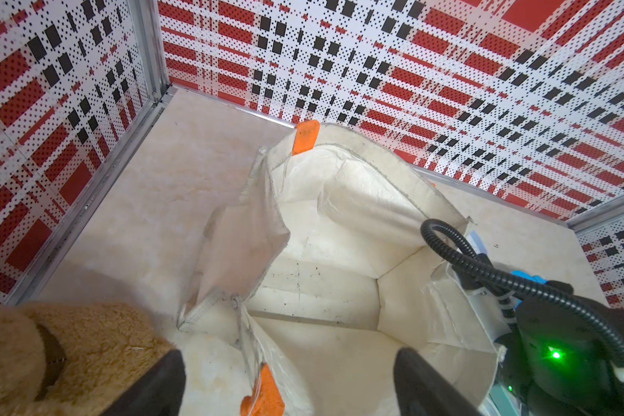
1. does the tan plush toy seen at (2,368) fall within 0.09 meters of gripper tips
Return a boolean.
false
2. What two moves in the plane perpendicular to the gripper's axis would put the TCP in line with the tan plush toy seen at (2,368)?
left: 0.186 meters, down: 0.067 meters
